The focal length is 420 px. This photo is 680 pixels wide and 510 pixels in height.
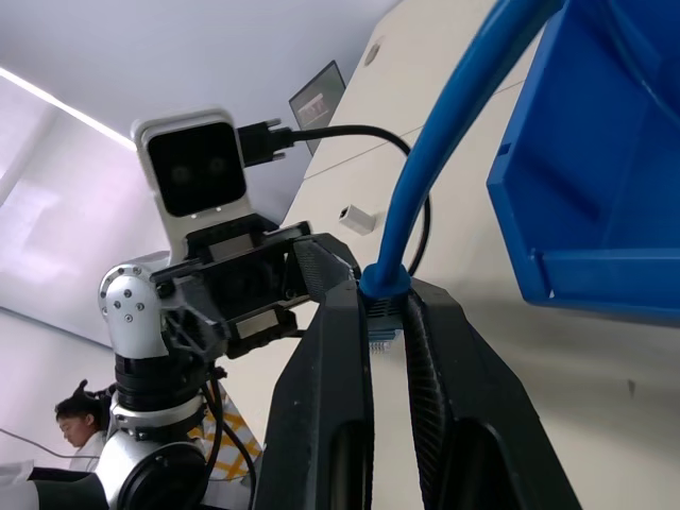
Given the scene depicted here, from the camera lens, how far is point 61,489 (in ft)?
0.87

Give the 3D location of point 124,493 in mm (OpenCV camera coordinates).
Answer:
(-137, 156, 271)

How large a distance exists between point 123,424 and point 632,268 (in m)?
0.31

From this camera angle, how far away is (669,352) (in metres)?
0.17

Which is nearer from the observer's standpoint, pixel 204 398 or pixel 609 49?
pixel 609 49

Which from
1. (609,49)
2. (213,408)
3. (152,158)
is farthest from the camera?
(213,408)

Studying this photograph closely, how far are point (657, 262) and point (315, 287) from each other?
131 millimetres

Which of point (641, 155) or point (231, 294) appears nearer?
point (231, 294)

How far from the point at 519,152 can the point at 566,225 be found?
46 millimetres

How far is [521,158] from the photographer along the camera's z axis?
0.649ft

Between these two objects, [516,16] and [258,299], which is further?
[258,299]

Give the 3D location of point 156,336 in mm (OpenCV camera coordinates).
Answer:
(-116, 53, 272)

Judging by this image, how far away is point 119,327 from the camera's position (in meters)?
0.27

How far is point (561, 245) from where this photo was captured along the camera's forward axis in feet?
0.67

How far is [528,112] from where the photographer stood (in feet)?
0.67

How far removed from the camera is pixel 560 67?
0.21 meters

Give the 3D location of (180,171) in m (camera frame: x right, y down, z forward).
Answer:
(-0.068, -0.037, 0.185)

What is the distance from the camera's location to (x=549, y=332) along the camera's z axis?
8.74 inches

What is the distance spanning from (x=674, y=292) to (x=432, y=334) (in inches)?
5.32

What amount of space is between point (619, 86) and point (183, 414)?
347 millimetres

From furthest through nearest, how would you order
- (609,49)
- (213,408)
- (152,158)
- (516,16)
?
(213,408) > (609,49) > (152,158) > (516,16)

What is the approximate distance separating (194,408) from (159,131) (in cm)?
21.0

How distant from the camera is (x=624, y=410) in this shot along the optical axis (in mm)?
177
